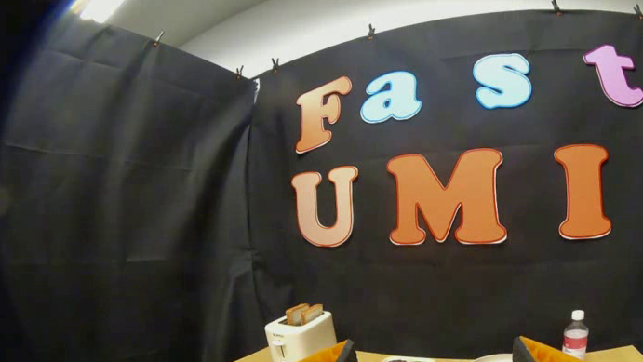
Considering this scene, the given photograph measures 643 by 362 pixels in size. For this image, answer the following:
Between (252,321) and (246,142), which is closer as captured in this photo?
(252,321)

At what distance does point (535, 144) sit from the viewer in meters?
0.654

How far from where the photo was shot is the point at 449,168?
786 millimetres

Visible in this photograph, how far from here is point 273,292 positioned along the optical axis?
3.595 feet

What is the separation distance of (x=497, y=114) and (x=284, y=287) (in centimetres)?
98.3

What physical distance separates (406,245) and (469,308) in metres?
0.277

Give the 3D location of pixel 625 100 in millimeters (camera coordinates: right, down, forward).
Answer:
(790, -312, 502)

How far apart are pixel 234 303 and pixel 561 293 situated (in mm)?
1090

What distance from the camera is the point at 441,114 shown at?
83.1 centimetres

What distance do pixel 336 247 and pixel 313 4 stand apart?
4.591 ft

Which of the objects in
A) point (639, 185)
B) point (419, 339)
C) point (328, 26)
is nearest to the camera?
point (639, 185)

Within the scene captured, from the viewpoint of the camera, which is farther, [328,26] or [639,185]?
[328,26]

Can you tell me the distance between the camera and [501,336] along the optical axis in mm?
614

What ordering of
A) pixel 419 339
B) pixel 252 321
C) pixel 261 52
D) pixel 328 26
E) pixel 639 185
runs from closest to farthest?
pixel 639 185 < pixel 419 339 < pixel 252 321 < pixel 328 26 < pixel 261 52

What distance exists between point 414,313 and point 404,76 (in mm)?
855

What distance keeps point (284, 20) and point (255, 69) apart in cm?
36.2

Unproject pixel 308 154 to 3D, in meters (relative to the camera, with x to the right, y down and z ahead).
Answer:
(-0.050, -0.106, 1.099)

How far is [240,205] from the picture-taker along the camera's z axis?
1190 millimetres

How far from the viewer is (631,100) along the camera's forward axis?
49.0 centimetres

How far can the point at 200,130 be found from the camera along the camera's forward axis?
45.25 inches

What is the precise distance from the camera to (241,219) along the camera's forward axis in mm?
1179

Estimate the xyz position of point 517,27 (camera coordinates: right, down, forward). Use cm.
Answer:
(56.3, -61.8, 73.1)
